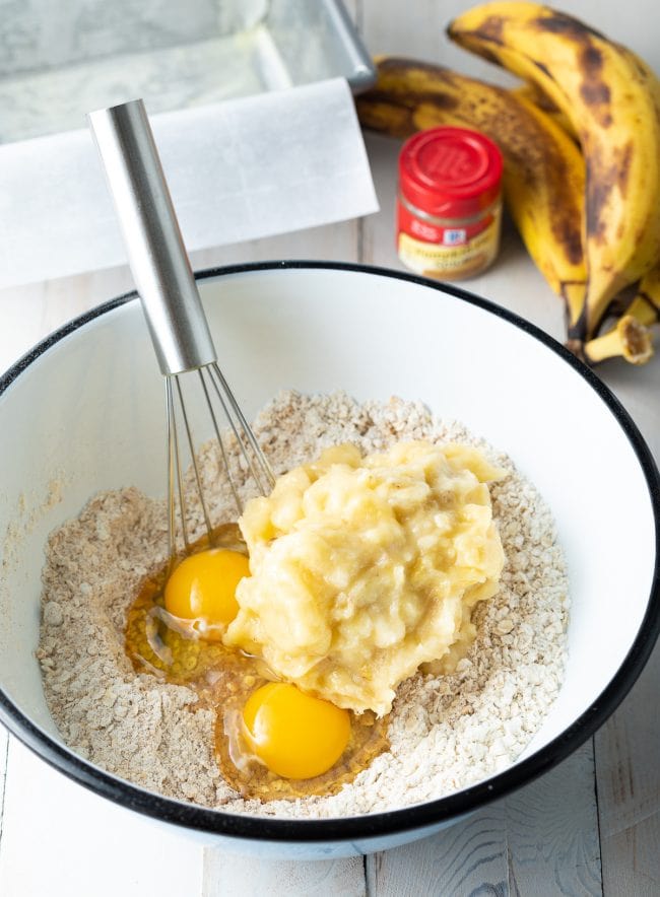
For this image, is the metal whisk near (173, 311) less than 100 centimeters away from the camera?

yes

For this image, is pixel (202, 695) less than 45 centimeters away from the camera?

no

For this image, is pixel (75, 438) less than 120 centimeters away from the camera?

yes

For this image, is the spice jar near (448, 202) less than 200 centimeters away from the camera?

yes

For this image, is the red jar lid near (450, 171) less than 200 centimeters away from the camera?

yes

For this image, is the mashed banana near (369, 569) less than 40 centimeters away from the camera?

no

